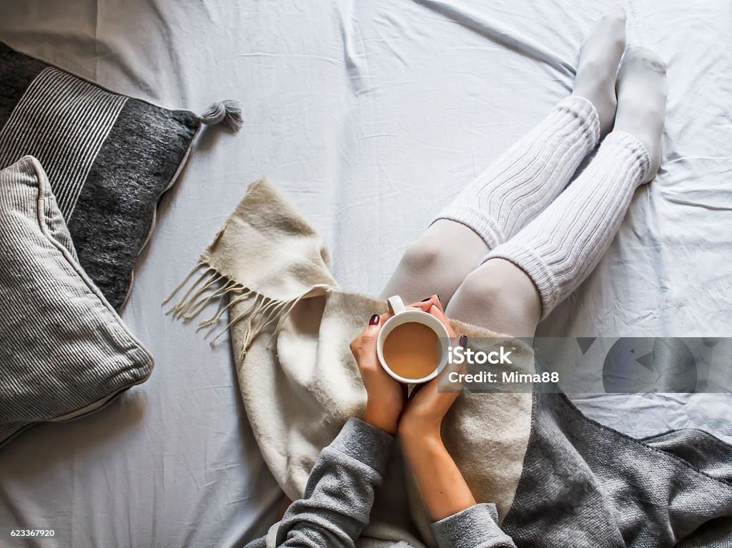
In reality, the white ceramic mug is 8.5 centimetres wide.
